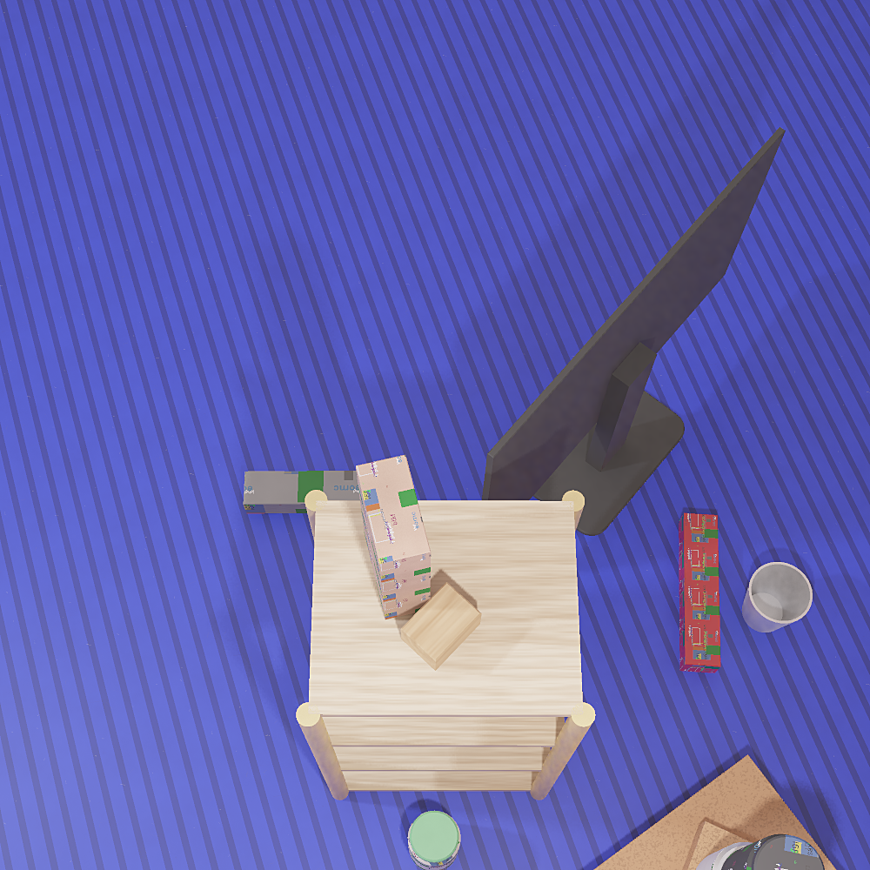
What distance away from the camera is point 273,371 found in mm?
1822

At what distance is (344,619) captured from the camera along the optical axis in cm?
119.0

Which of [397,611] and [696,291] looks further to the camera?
[696,291]

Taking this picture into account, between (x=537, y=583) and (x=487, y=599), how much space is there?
4.9 cm

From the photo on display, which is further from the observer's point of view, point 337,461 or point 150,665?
point 337,461

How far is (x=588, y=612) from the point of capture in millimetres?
1690

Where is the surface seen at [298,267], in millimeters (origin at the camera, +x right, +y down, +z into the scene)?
(-197, -242, 1888)

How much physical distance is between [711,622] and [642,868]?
1.071ft

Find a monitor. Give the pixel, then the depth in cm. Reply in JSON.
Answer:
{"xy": [622, 377], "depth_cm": 151.3}

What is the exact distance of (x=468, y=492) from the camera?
1754 mm

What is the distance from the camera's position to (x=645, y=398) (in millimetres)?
1800

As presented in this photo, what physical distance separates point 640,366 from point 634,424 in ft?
0.91

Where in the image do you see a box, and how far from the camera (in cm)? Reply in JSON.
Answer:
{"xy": [294, 489], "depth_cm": 171.3}

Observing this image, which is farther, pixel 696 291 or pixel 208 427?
pixel 208 427

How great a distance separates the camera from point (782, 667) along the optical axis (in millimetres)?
1664

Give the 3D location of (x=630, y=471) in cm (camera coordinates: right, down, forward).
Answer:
(26.3, 4.9, 175.7)

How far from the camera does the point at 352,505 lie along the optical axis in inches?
48.54

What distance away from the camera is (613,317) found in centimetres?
135.1

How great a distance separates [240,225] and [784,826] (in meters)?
1.10
